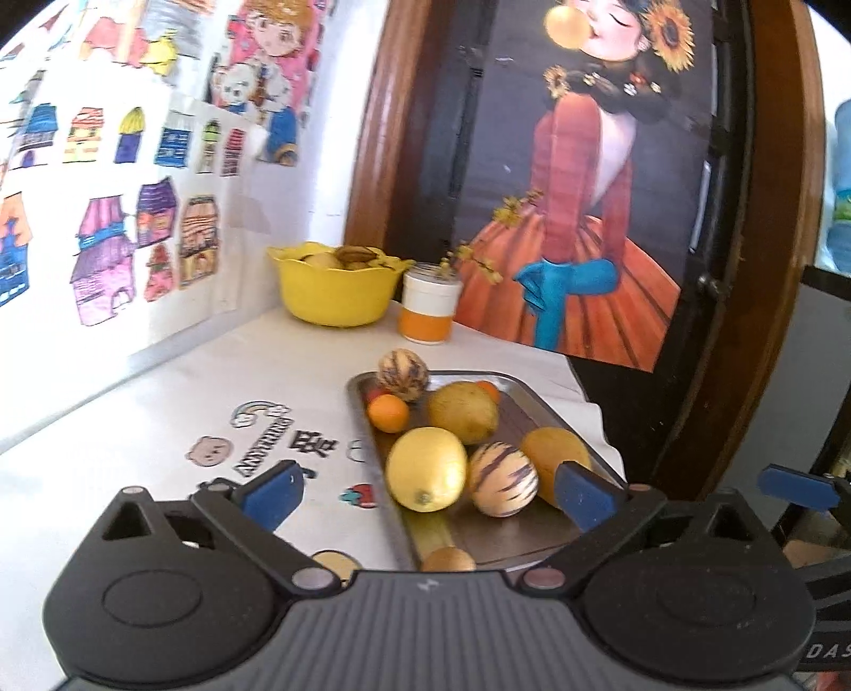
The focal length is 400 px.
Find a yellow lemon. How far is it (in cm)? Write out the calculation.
Location: (426, 469)
Opposite edges: (385, 465), (466, 474)
Apparent size = sqrt((466 - 385)**2 + (474 - 465)**2) = 81 px
Real size ~ 5.3 cm
Depth = focal length * real size / apparent size = 400 * 5.3 / 81 = 26.2 cm
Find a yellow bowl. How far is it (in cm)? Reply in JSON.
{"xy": [335, 293], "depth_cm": 50.6}
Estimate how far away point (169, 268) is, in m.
0.333
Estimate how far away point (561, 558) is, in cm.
6.4
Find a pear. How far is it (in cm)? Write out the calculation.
Location: (464, 412)
Opposite edges: (433, 392), (496, 429)
Apparent size = sqrt((496 - 433)**2 + (429 - 392)**2) = 73 px
Real size ~ 6.2 cm
Depth = focal length * real size / apparent size = 400 * 6.2 / 73 = 34.0 cm
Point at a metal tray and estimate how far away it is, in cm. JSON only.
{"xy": [535, 407], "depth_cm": 41.1}
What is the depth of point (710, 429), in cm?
78.5
